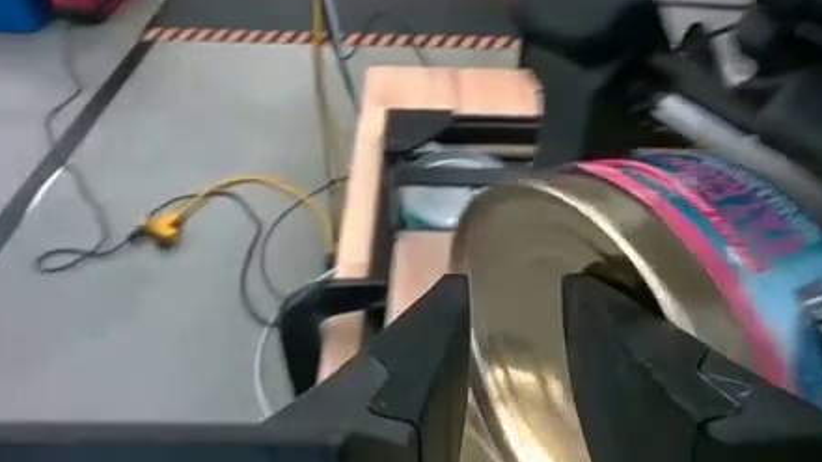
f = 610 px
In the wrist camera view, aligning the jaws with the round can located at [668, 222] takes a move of 2 centimeters right and 2 centimeters up.
